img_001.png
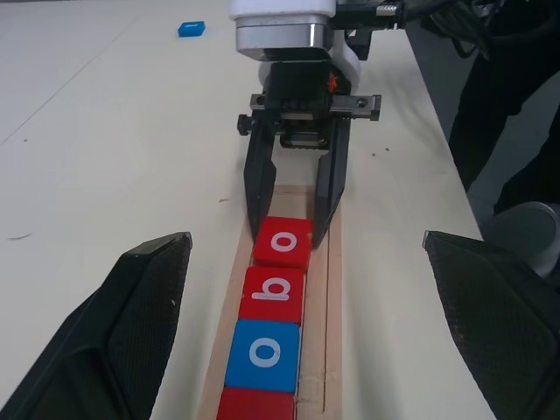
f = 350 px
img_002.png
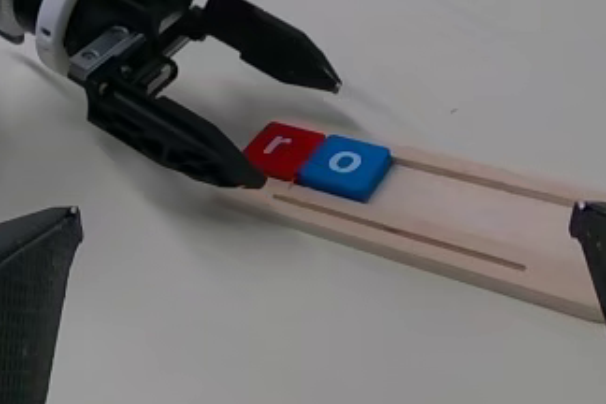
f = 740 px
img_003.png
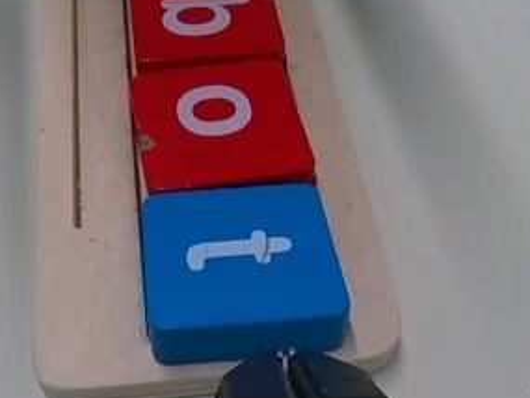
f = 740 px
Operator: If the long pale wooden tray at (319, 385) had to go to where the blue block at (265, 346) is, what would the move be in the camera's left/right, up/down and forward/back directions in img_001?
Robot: 0.024 m to the left, 0.018 m up, 0.001 m back.
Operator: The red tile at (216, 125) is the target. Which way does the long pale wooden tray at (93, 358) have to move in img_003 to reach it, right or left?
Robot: Right.
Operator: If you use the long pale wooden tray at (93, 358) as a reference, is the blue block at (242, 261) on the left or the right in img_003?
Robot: Right.
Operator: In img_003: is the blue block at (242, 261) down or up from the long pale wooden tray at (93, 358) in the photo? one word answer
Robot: Up.
